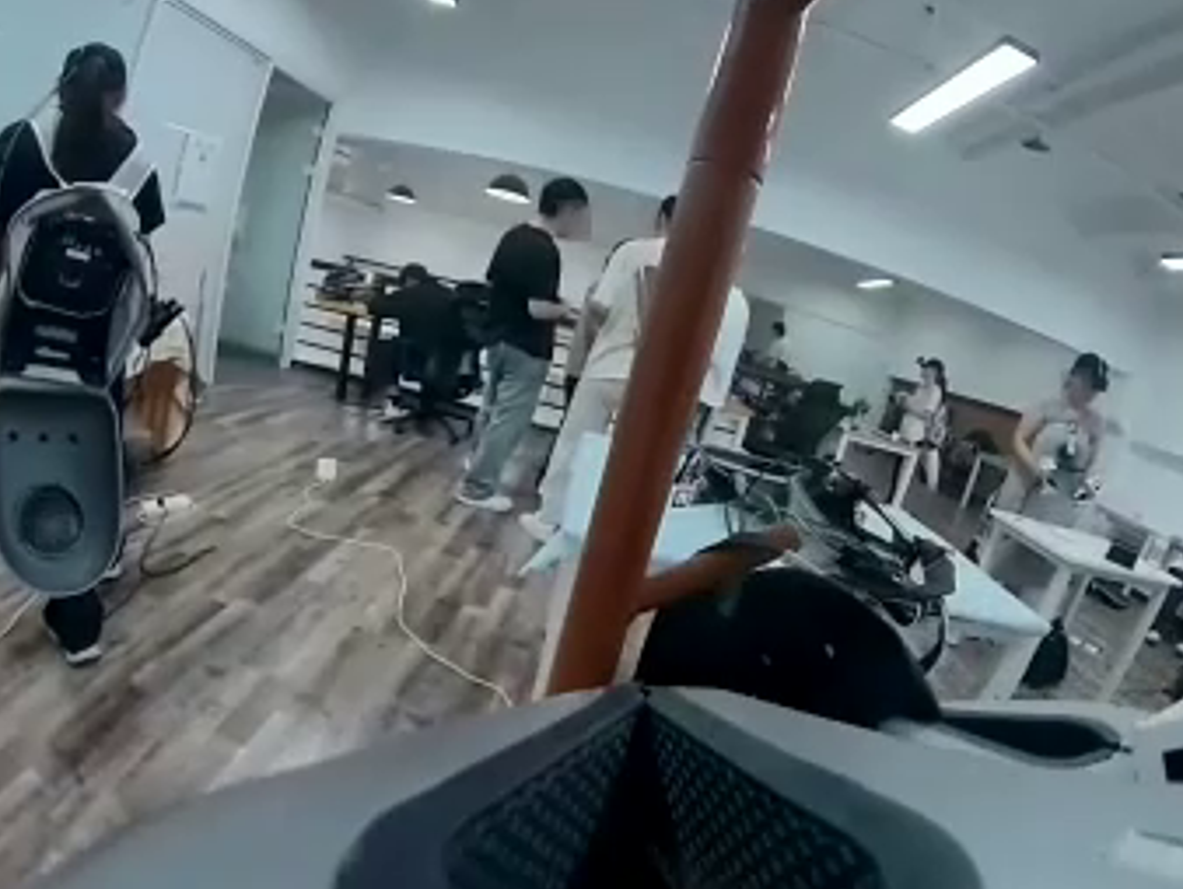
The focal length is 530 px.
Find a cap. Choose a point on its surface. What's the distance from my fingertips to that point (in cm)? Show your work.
Where the fingertips would meet: pixel (681, 676), depth ≈ 11.0 cm
Cap: pixel (785, 638), depth ≈ 22.8 cm
Ahead = object depth - fingertip depth = 22.8 - 11.0 = 11.8 cm
Right of the fingertips ≈ 5.6 cm
Down from the fingertips ≈ 4.0 cm
Total distance = sqrt(ahead^2 + right^2 + down^2) = sqrt(11.8^2 + 5.6^2 + 4.0^2) = 13.7 cm
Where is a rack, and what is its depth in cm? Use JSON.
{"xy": [729, 211], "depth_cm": 19.7}
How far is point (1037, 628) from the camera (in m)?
1.084
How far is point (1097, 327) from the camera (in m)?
4.222
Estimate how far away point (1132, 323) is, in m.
4.192
